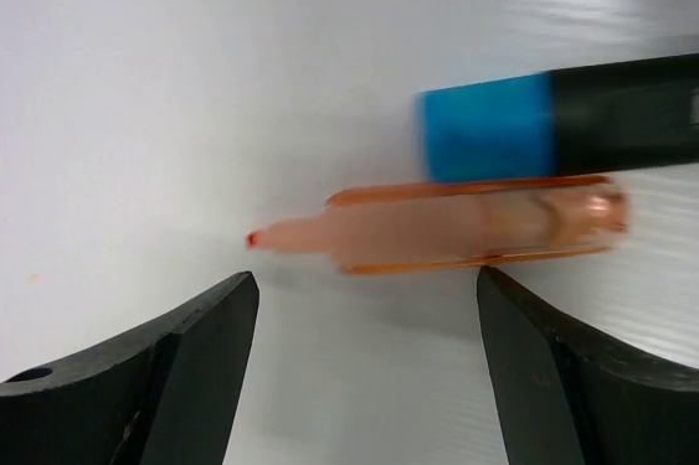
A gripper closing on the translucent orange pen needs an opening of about 0.024 m.
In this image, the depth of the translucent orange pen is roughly 0.143 m.
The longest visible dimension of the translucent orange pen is 0.119 m.
